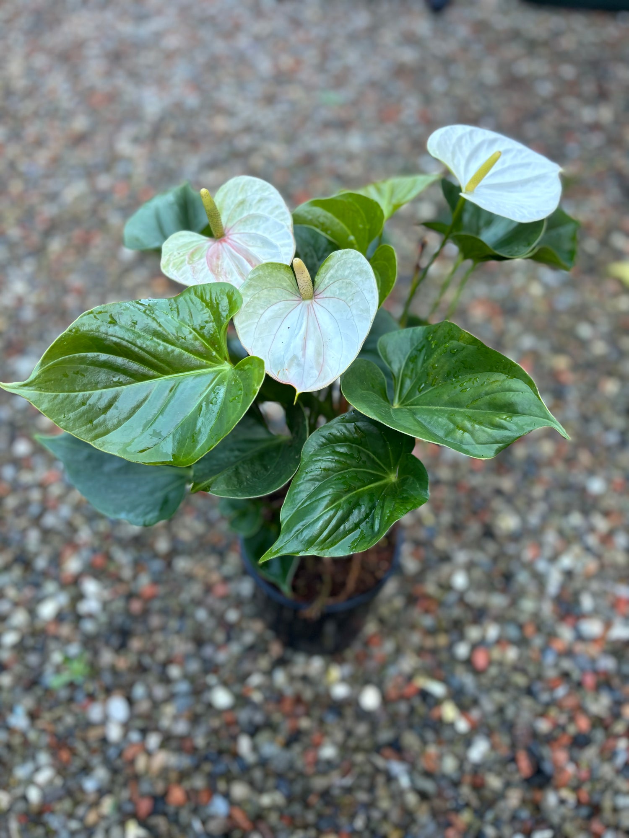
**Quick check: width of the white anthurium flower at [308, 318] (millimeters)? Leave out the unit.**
95

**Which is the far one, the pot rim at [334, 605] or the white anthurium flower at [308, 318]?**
pot rim

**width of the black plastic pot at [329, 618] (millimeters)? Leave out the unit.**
136

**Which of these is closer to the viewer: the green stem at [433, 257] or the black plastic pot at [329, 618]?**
green stem

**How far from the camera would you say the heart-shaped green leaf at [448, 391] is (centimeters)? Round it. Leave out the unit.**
65

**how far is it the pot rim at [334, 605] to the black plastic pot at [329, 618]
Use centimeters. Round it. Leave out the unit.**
4

